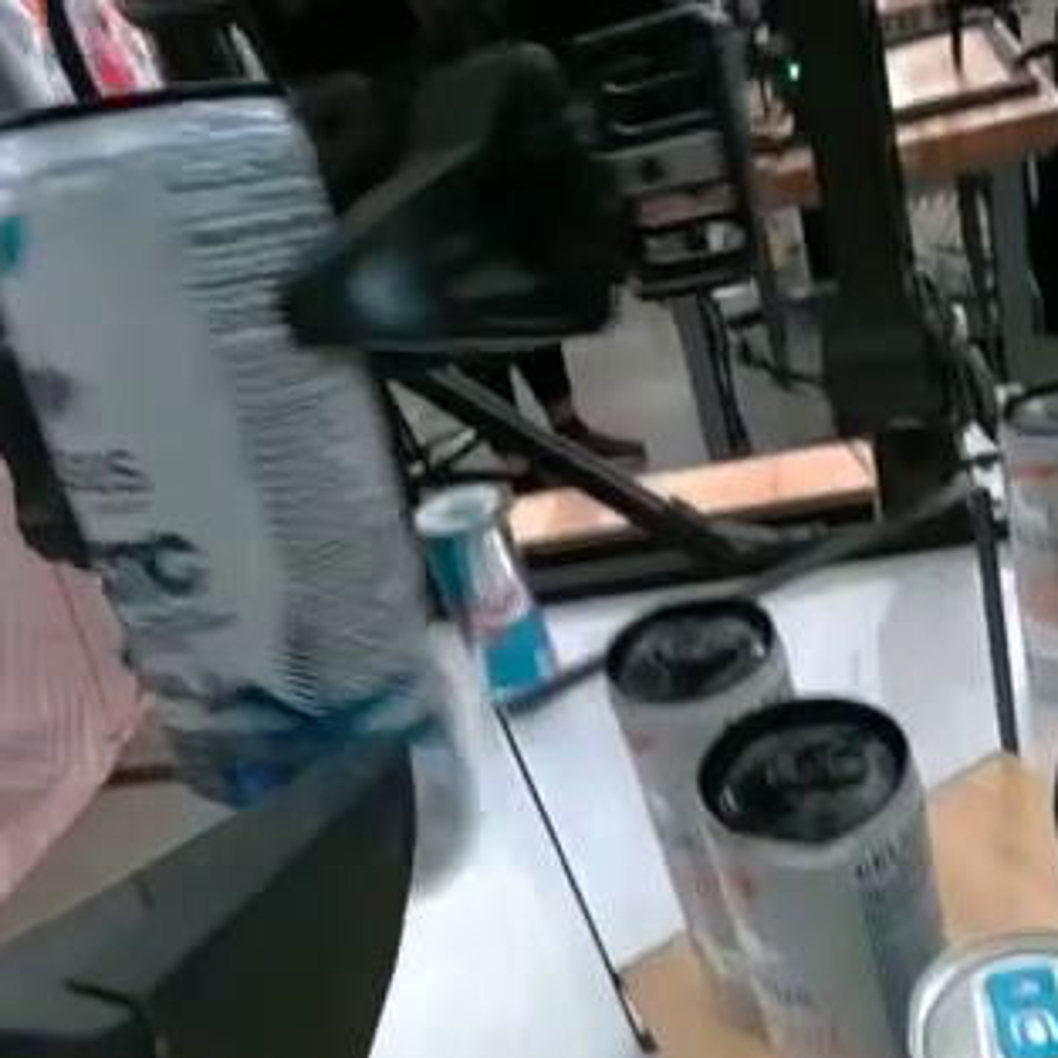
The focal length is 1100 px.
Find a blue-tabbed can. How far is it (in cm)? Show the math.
Position in the image: (474, 556)
Opposite edges: (453, 487), (517, 690)
Size in pixels = sqrt((517 - 453)^2 + (690 - 487)^2) = 213 px
Real size ≈ 12.8 cm
Distance from the camera = focal length * real size / size in pixels = 1100 * 12.8 / 213 = 66.1 cm
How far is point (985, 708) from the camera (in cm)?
57.6
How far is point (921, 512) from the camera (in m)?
0.716
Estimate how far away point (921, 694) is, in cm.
59.8
